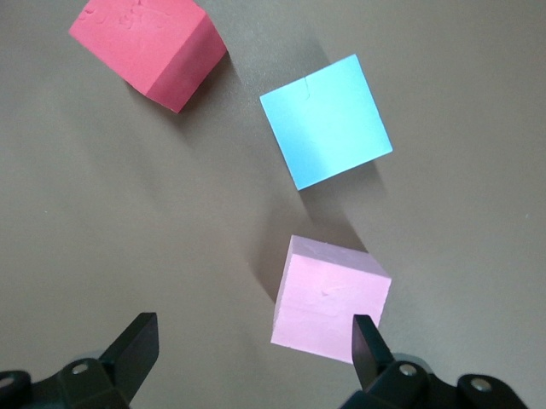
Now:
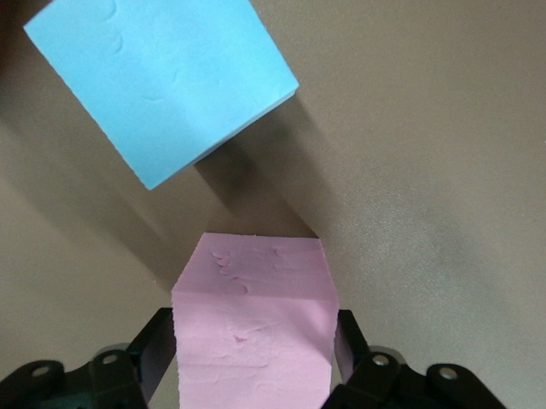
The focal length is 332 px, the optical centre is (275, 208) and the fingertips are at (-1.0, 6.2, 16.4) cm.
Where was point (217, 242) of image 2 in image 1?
[304, 240]
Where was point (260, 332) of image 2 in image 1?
[338, 291]
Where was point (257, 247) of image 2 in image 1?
[330, 248]
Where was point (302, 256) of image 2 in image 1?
[361, 258]
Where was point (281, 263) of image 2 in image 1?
[349, 258]
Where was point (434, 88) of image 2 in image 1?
[459, 169]
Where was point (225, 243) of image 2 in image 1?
[309, 242]
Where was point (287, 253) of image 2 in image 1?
[350, 254]
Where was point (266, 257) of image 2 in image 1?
[338, 254]
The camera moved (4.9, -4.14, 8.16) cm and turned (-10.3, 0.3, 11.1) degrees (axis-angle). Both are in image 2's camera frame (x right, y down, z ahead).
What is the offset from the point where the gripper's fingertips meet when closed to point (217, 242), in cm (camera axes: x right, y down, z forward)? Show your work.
Match in image 1: (304, 240)
Lens distortion: small
Corrected for the turn = (304, 240) rotated by (10.3, -0.3, -11.1) degrees = (302, 175)
Disparity in x = 302 − 217 = 85 px
Pixels from centre = 302 − 275 = 27 px
Depth = (focal length × move right − pixels from centre × move ahead) / disparity = (332 × 4.9 − 27 × 8.16) / 85 = (1626.8 − 220.32) / 85 = 1406.48 / 85 = 16.5 cm
Right of the camera = (x − centre x) × depth / focal length = (217 − 275) × 16.5 / 332 = -2.9 cm
Down from the camera = (y − centre y) × depth / focal length = (242 − 208) × 16.5 / 332 = 1.7 cm
Offset = (right, down, depth) − fingertips = (-2.9, 1.7, 16.5) − (-1.0, 6.2, 16.4) = (-1.9, -4.5, 0.1) cm
Between the fingers? no
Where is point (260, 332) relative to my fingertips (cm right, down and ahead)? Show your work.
Match in image 1: (338, 291)
Lens distortion: small
Corrected for the turn = (338, 291) rotated by (10.3, -0.3, -11.1) degrees = (343, 217)
Disparity in y = 217 − 332 = -115 px
Pixels from centre = 217 − 208 = 9 px
Depth = (focal length × move down − pixels from centre × move ahead) / disparity = (332 × (-4.14) − 9 × 8.16) / (-115) = (-1374.48 − 73.44) / (-115) = -1447.92 / (-115) = 12.6 cm
Right of the camera = (x − centre x) × depth / focal length = (260 − 275) × 12.6 / 332 = -0.6 cm
Down from the camera = (y − centre y) × depth / focal length = (332 − 208) × 12.6 / 332 = 4.7 cm
Offset = (right, down, depth) − fingertips = (-0.6, 4.7, 12.6) − (-1.0, 6.2, 16.4) = (0.4, -1.5, -3.8) cm
Between the fingers? no
